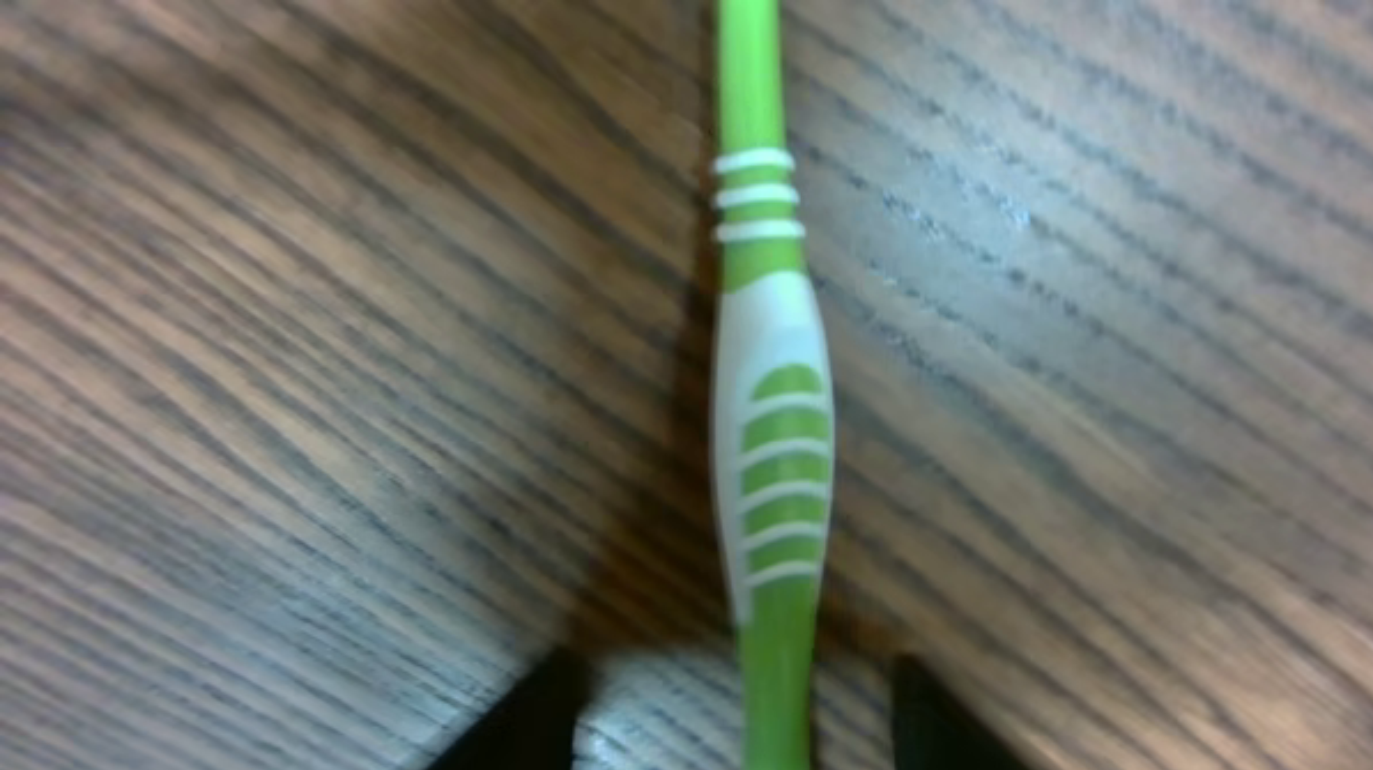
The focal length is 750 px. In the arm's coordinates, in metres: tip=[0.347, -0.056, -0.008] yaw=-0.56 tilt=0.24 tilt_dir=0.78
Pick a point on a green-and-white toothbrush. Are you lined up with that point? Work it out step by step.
Green-and-white toothbrush: at (773, 378)
Going straight down, the gripper lands at: (729, 681)
Error right in the image ≈ 0.004 m
Error up in the image ≈ 0.040 m
Image right, in the arm's axes = (cos(yaw), sin(yaw)) = (cos(-0.56), sin(-0.56)) = (0.847, -0.531)
Image up, in the arm's axes = (-sin(yaw), cos(yaw)) = (0.531, 0.847)
Move = error right × image right + error up × image up = 0.004 × (0.847, -0.531) + 0.040 × (0.531, 0.847) = (0.025, 0.032) m
Target = tip + move = (0.347, -0.056) + (0.025, 0.032) = (0.372, -0.024) m
Length of the move = √(0.025² + 0.032²) = 0.041 m
Lined up (within 0.02 m)? 0.041 ≥ 0.02, so no
